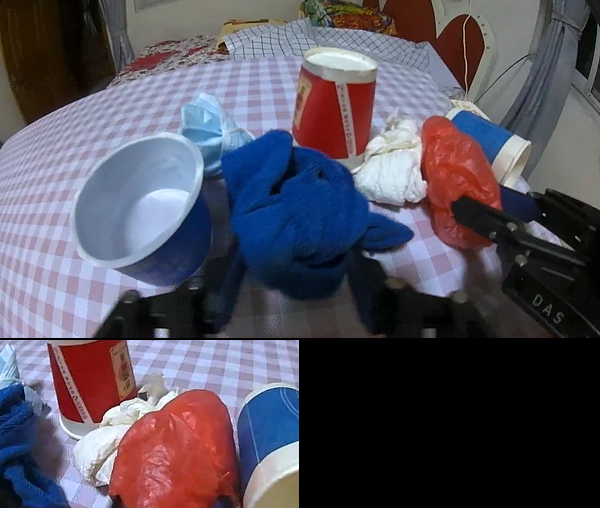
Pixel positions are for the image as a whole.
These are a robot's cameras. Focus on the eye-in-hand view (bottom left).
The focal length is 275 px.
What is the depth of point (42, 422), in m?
0.21
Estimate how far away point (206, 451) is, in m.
0.12
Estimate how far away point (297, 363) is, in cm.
27.4
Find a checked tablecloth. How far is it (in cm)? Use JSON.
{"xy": [254, 356], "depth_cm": 28.1}
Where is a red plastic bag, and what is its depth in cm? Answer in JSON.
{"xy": [174, 481], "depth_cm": 11.0}
